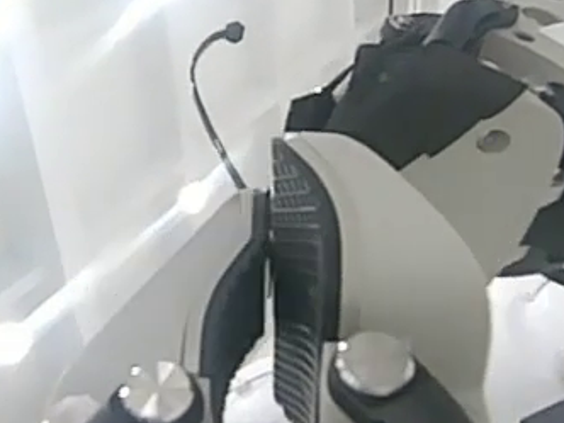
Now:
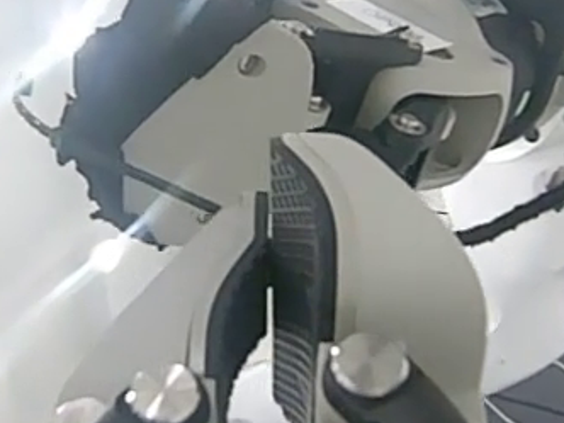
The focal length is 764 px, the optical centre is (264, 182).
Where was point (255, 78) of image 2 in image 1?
[496, 156]
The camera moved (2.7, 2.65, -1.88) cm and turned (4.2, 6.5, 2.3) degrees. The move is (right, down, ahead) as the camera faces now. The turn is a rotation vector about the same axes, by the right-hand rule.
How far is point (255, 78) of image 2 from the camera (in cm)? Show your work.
Same point in image 1: (496, 156)
Lens distortion: small
Corrected for the turn = (496, 156) rotated by (-4.2, -6.5, -2.3) degrees = (404, 205)
Parallax in x = 404 - 255 = 149 px
Pixels from centre = 404 - 264 = 140 px
Depth = (focal length * move right - pixels from centre * move ahead) / parallax = (764 * 2.7 - 140 * (-1.88)) / 149 = (2062.8 - (-263.2)) / 149 = 2326 / 149 = 15.6 cm
